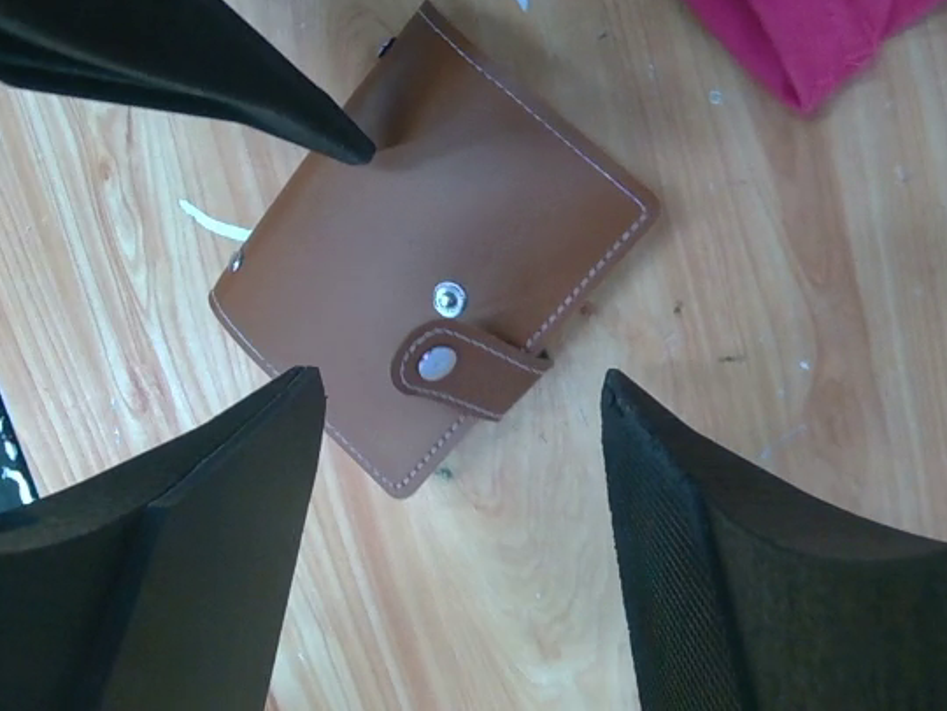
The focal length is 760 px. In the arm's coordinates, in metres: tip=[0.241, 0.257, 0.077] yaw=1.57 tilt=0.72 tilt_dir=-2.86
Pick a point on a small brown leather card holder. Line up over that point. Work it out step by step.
Small brown leather card holder: at (421, 258)
Spot straight below the gripper: (490, 346)
Error right in the image ≈ -0.021 m
Error up in the image ≈ 0.018 m
Image right, in the arm's axes = (cos(yaw), sin(yaw)) = (cos(1.57), sin(1.57)) = (0.001, 1.000)
Image up, in the arm's axes = (-sin(yaw), cos(yaw)) = (-1.000, 0.001)
Move = error right * image right + error up * image up = -0.021 * (0.001, 1.000) + 0.018 * (-1.000, 0.001) = (-0.018, -0.021) m
New position = tip + move = (0.241, 0.257) + (-0.018, -0.021) = (0.223, 0.236) m
Distance to move = sqrt((-0.018)^2 + (-0.021)^2) = 0.028 m
Lined up to begin with (within 0.02 m)? 0.028 >= 0.02, so no
